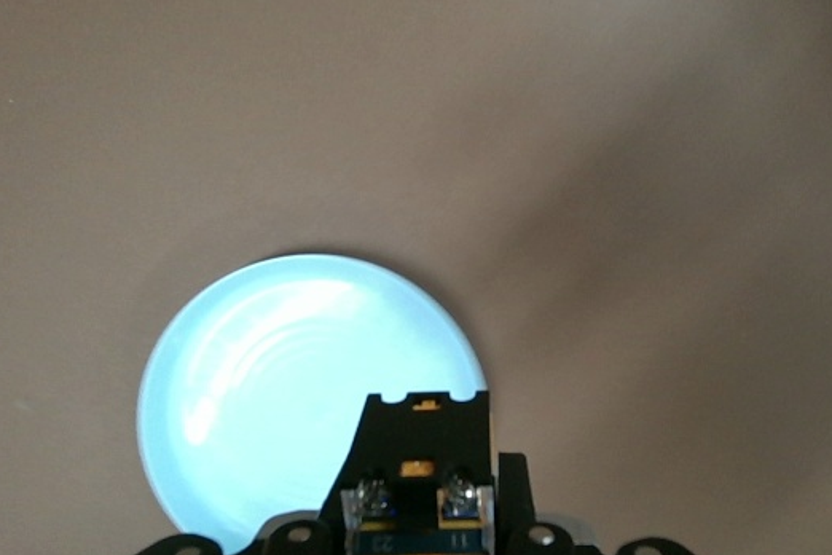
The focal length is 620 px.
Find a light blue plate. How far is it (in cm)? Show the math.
Position in the image: (262, 375)
Opposite edges: (149, 481), (415, 287)
Size in the image = sqrt((415 - 149)^2 + (481 - 287)^2) = 329 px
Actual size ≈ 17.7 cm
Depth = focal length * actual size / size in the image = 620 * 17.7 / 329 = 33.4 cm
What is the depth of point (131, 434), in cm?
34.3
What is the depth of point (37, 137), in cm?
32.6
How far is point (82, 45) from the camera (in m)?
0.323
